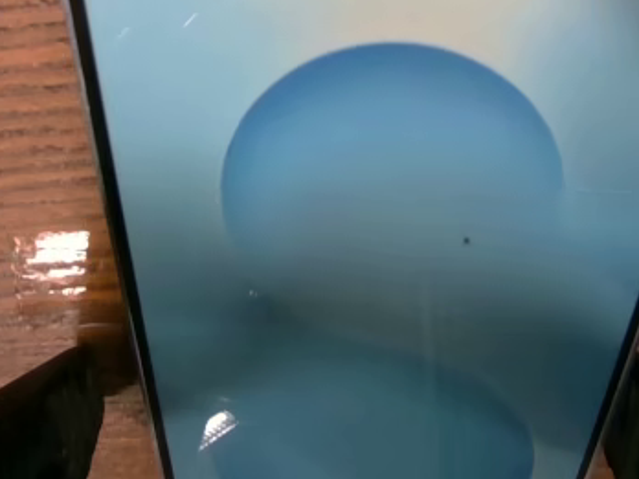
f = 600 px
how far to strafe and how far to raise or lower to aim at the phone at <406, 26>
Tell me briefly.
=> 1 cm right and 6 cm up.
